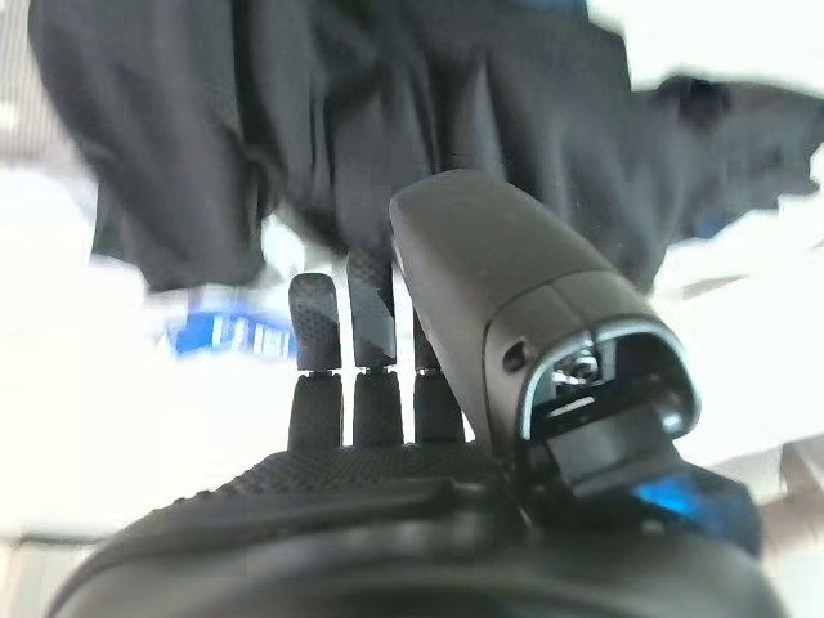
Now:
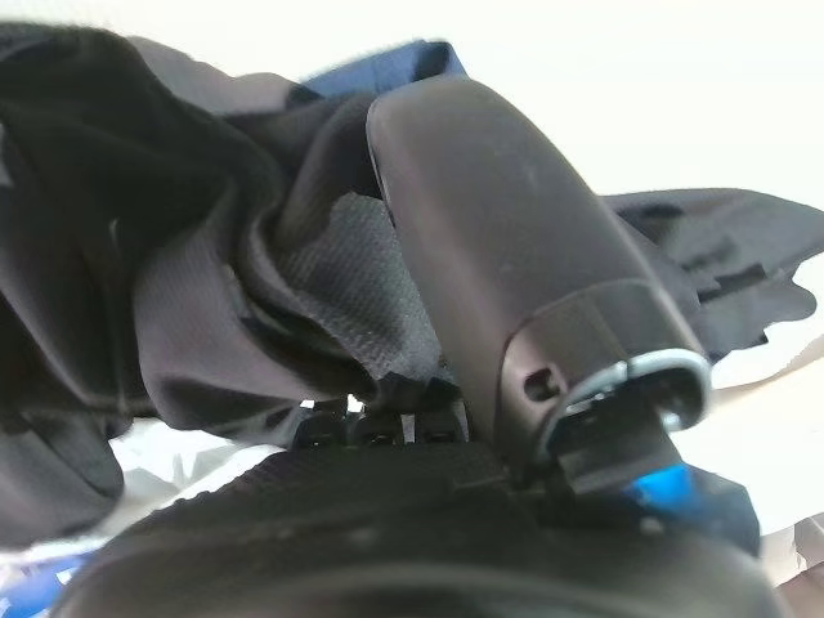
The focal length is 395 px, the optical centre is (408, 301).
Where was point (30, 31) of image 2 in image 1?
out of view
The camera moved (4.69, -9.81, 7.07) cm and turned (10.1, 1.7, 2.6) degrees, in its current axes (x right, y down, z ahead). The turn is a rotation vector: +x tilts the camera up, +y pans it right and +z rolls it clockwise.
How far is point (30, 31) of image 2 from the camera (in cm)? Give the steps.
Match in image 1: out of view, so can't triangulate
Estimated depth ≈ 11.9 cm
